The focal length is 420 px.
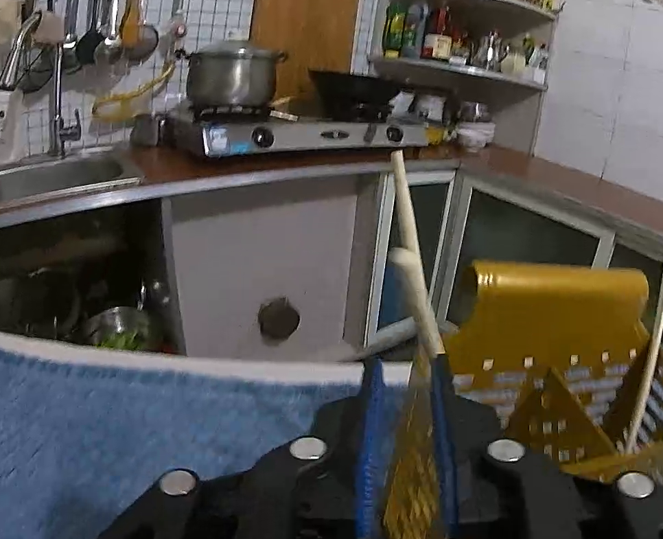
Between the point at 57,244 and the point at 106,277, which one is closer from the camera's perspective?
the point at 57,244

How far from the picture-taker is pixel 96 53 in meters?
0.920

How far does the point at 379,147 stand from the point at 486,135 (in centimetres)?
72.6

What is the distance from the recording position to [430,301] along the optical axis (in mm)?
1494

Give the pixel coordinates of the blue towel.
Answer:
[29, 446]

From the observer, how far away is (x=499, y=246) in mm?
1241

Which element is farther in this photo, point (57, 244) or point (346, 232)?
point (346, 232)

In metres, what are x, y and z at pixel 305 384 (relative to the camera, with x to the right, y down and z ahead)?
(-0.022, 0.089, 0.325)

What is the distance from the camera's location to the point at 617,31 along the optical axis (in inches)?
45.28

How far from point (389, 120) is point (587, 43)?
2.995 ft

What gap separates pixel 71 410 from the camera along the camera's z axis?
0.873 ft

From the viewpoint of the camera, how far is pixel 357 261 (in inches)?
50.13

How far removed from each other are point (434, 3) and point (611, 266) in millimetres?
1211

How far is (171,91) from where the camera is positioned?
1.205 m

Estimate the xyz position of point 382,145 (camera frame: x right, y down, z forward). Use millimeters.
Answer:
(137, -347, 1152)

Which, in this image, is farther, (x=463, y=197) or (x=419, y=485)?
(x=463, y=197)

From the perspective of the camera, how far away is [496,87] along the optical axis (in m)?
1.659

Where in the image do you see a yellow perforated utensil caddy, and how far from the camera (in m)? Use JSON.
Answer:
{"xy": [550, 405], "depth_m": 0.183}

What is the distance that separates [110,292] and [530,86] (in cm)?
169.9
